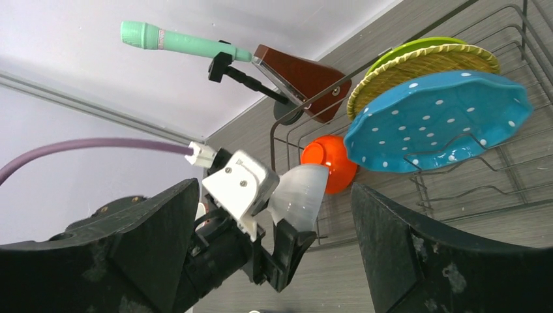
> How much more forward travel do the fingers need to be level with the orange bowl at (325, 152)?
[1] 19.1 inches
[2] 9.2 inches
[2]
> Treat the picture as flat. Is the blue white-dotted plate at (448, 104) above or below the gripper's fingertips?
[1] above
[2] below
[1]
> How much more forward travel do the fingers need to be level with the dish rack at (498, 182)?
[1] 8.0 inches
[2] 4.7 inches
[2]
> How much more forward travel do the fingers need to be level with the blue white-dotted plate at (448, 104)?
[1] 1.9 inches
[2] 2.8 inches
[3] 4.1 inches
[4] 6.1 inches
[4]
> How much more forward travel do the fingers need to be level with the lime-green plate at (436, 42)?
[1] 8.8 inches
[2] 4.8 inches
[1]
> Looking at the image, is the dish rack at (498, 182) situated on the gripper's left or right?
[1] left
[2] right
[2]
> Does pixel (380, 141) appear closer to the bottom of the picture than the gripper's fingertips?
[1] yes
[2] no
[2]
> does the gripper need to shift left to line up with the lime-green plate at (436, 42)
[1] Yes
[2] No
[2]
